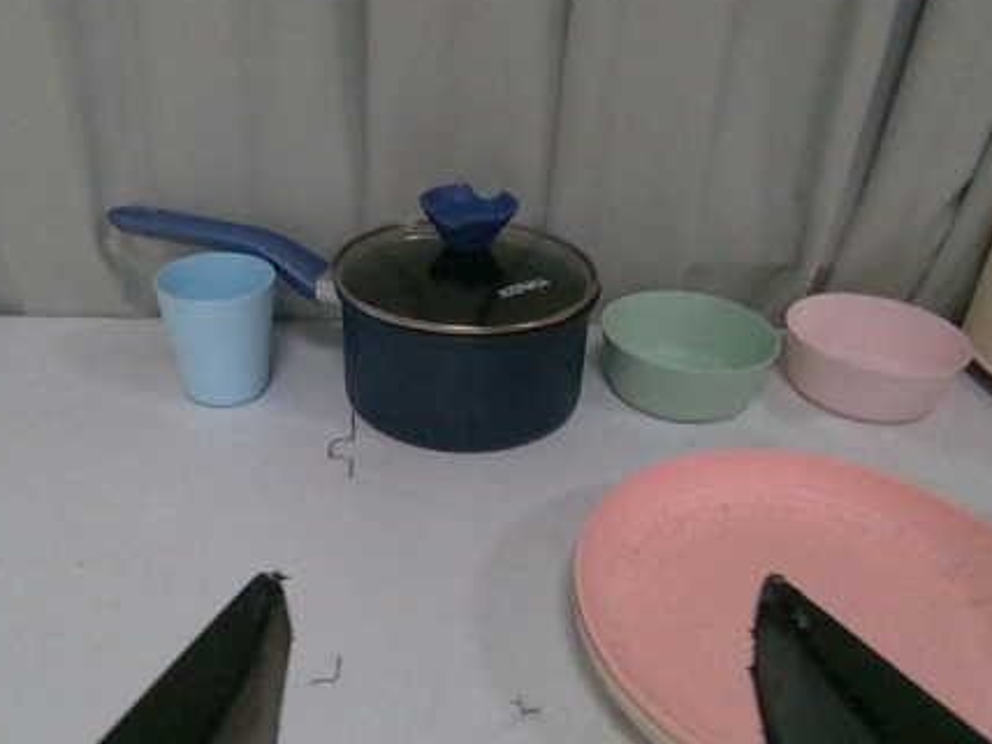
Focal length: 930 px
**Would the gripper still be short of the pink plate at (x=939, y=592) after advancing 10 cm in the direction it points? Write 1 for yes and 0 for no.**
1

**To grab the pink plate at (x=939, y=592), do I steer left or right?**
Measured against the claw, the pink plate at (x=939, y=592) lies right.

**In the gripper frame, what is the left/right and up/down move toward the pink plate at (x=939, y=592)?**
In the tool frame, pointing the fingers straight at the pink plate at (x=939, y=592) calls for a shift of 25.0 cm right and 24.6 cm down.

